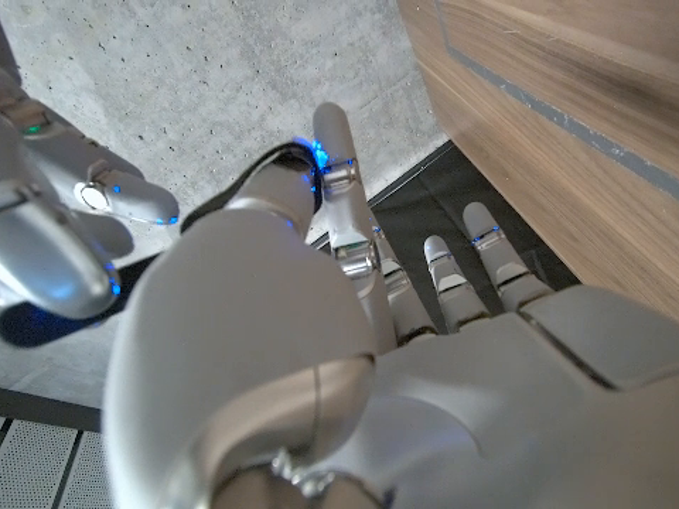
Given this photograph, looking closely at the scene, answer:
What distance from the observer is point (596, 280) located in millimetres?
381

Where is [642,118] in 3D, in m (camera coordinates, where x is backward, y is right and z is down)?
(-0.205, 0.217, -0.090)

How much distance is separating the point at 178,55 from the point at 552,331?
762 mm

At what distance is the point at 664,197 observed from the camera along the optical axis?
0.22 meters

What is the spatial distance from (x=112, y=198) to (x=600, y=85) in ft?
1.06

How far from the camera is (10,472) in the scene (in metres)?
1.01

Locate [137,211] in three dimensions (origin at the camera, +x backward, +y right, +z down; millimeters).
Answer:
(-141, -82, -16)

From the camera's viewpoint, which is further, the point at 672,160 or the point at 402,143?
the point at 402,143

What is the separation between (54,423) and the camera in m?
1.15

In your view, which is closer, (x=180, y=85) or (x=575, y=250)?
(x=575, y=250)

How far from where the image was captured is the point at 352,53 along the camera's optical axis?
679 mm

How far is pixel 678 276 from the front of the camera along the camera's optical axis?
0.24m

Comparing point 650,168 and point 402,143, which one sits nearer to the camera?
point 650,168

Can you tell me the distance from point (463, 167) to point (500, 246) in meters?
0.69

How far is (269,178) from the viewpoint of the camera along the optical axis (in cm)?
9.4

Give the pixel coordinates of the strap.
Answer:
(227, 191)

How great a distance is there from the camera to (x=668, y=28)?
16.3 centimetres

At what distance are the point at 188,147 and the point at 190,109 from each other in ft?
0.26
